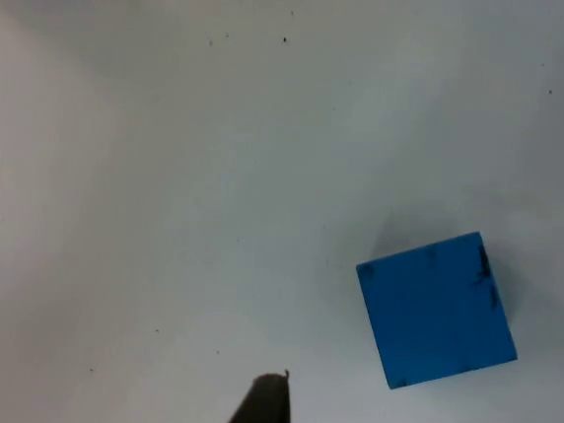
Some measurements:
Does the blue cube measure wider than 10 cm across? No.
